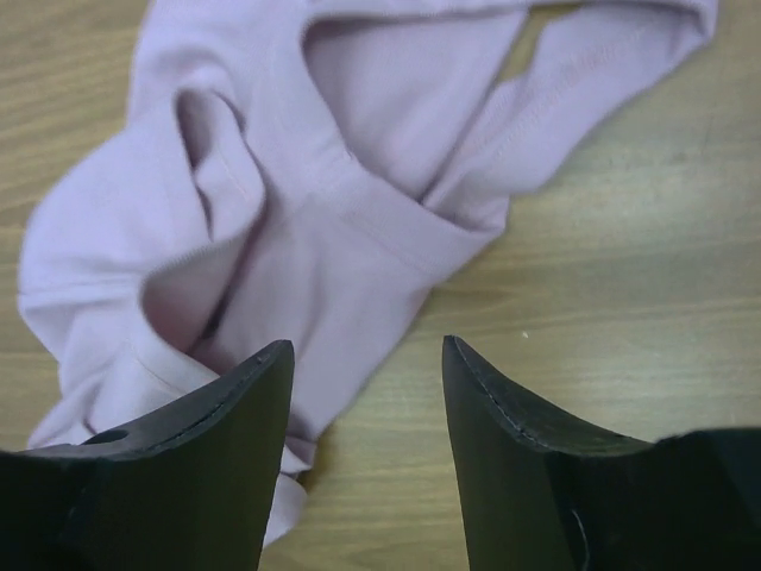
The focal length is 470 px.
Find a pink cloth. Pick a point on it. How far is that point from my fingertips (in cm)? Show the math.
Where the fingertips would meet: at (366, 349), depth: about 14.9 cm
Pink cloth: at (318, 155), depth: about 23.0 cm
Forward = object depth - fingertip depth = 23.0 - 14.9 = 8.1 cm
Right of the fingertips: about -2.6 cm
Down from the fingertips: about -8.5 cm
Straight-line distance = sqrt(forward^2 + right^2 + down^2) = sqrt(8.1^2 + (-2.6)^2 + (-8.5)^2) = 12.0 cm
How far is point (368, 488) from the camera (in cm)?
25.1
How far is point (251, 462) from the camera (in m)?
0.10
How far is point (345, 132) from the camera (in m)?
0.23
